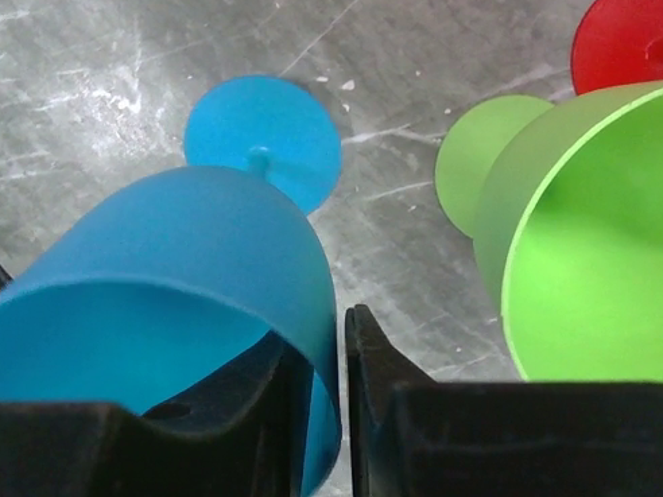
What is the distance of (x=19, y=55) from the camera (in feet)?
0.86

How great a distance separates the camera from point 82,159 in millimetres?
274

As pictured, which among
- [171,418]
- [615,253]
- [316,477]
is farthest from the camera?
[615,253]

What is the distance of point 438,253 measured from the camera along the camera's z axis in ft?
0.90

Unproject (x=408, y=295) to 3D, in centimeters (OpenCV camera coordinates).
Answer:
(4.1, 2.5, 28.1)

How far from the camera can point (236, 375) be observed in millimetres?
95

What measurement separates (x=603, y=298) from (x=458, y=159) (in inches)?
4.21

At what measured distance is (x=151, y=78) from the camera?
0.26 m

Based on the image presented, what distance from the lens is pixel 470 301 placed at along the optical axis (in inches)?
10.98

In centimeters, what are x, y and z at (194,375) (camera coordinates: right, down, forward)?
(-4.4, 4.1, 17.3)

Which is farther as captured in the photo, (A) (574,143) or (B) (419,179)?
(B) (419,179)

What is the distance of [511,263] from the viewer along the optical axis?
10.2 cm

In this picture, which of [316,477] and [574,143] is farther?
[316,477]

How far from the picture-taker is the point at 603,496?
0.096 feet

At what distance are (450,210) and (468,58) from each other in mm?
73

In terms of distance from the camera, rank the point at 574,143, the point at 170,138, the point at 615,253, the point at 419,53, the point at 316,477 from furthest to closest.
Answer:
the point at 170,138 → the point at 419,53 → the point at 615,253 → the point at 316,477 → the point at 574,143

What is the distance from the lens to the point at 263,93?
25.5cm

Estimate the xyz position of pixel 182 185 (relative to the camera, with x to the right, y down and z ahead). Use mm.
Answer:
(-38, -16, 139)

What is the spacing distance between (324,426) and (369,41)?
0.18 metres

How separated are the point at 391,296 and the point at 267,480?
0.21 m

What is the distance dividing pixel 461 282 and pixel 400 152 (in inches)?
2.95

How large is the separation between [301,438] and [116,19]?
0.22 metres

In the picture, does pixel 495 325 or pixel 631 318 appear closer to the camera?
pixel 631 318
